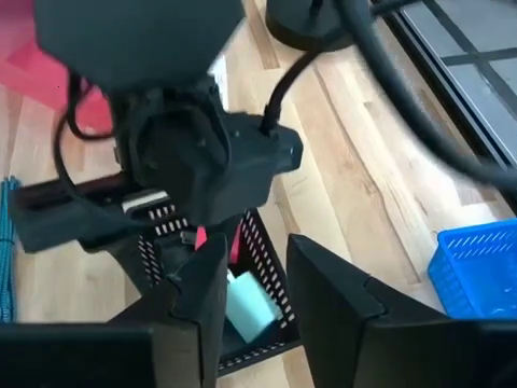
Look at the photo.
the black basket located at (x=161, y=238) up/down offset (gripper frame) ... down by 11.4 centimetres
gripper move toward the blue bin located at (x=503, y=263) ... right by 25.6 centimetres, down by 12.8 centimetres and forward by 19.7 centimetres
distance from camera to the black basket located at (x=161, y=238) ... 35.6 centimetres
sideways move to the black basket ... left by 8.1 centimetres
